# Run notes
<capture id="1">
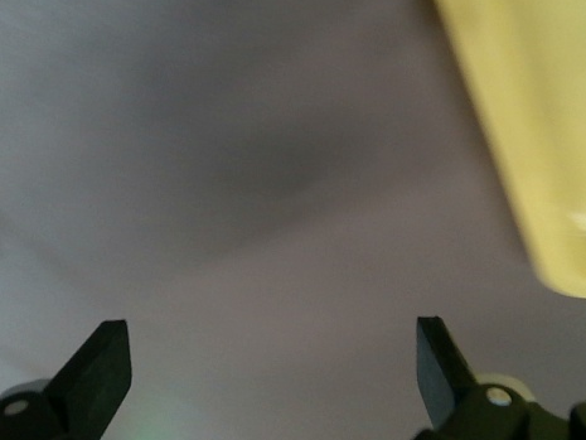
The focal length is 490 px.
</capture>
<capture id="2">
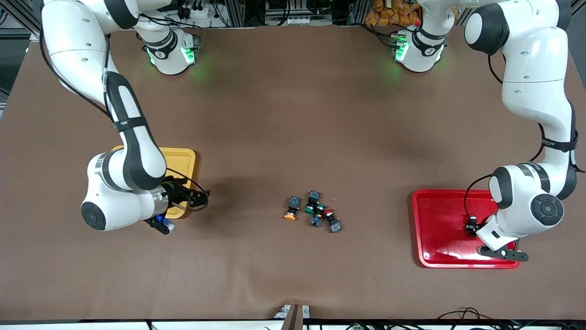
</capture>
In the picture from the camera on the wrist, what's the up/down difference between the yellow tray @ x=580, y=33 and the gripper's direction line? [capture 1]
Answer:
Up 4.1 in
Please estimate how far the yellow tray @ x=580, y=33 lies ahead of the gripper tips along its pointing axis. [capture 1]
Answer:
2.6 in
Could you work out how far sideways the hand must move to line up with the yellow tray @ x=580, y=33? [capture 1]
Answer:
Right 5.3 in
